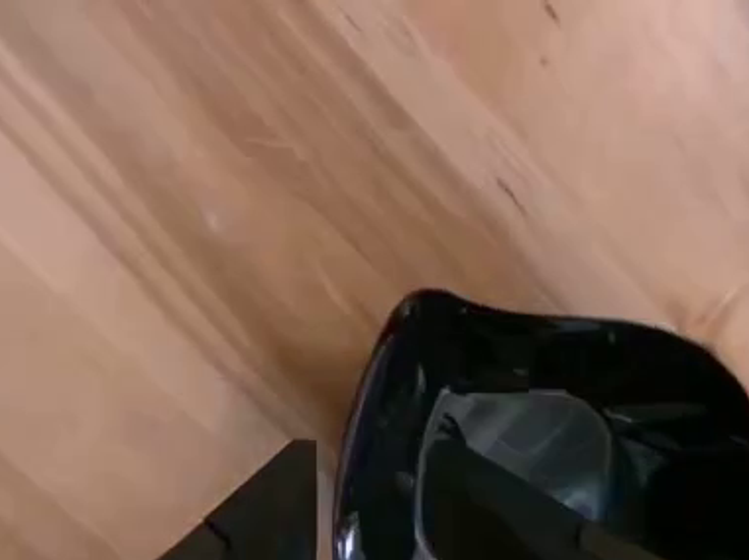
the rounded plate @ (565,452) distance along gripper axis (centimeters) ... 2.1
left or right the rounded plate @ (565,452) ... right
